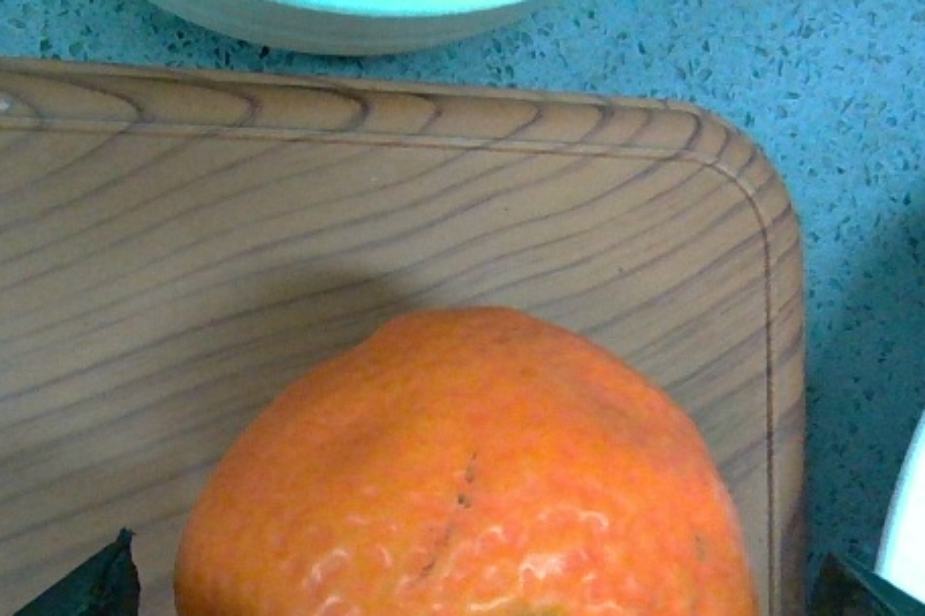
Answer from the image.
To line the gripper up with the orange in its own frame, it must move 0.8 inches up.
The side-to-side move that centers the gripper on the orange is 0.2 inches to the left.
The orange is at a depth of 3.0 inches.
